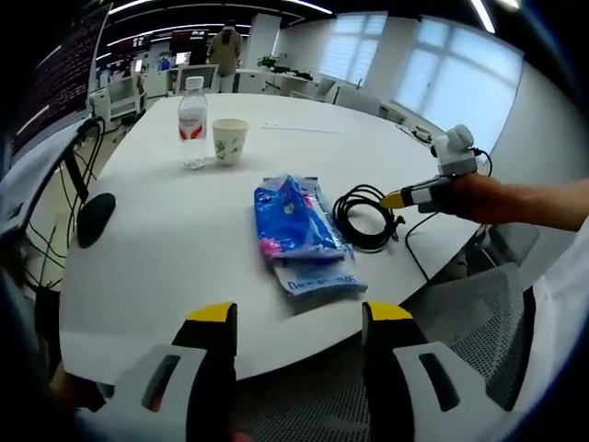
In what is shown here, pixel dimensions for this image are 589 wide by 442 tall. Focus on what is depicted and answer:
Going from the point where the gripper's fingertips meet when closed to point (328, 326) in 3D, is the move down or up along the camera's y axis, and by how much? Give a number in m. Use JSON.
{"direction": "down", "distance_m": 0.067}

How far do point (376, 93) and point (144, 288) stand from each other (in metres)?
3.544

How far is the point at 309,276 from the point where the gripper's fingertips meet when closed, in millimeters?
94

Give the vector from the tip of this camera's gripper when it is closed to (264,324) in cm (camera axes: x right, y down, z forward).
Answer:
(-3.4, 5.7, 5.3)

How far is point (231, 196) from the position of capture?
0.972 ft

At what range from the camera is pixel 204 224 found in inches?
9.68

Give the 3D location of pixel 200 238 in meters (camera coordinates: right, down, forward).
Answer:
(-0.130, 0.025, 0.228)

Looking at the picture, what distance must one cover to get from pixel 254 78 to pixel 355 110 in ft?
7.237

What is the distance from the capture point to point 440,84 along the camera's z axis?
5.298 feet

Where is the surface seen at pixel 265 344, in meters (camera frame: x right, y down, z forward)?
(-0.035, 0.124, 0.162)

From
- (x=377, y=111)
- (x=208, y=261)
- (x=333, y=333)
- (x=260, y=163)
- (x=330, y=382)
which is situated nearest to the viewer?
(x=330, y=382)

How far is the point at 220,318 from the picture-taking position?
0.088 meters

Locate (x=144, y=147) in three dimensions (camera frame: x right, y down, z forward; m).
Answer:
(-0.387, -0.178, 0.345)

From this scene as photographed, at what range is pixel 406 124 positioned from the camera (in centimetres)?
229.4

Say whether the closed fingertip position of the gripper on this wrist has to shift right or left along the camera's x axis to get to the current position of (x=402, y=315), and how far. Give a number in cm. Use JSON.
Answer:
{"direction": "right", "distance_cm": 5.8}

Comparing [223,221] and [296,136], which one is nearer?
[223,221]

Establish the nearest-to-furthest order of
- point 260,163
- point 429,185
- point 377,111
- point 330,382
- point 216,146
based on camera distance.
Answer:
point 330,382, point 429,185, point 216,146, point 260,163, point 377,111

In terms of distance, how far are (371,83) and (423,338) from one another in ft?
11.956

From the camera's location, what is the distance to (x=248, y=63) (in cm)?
378.4

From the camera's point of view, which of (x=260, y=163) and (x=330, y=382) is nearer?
(x=330, y=382)

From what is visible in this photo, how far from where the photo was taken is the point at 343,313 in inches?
8.08

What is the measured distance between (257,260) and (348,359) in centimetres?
15.9

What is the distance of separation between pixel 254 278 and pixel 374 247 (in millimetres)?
185

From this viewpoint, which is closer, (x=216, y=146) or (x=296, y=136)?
(x=216, y=146)

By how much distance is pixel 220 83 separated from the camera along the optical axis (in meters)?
2.090

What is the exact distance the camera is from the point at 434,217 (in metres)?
0.422

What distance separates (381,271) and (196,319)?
25.1 centimetres
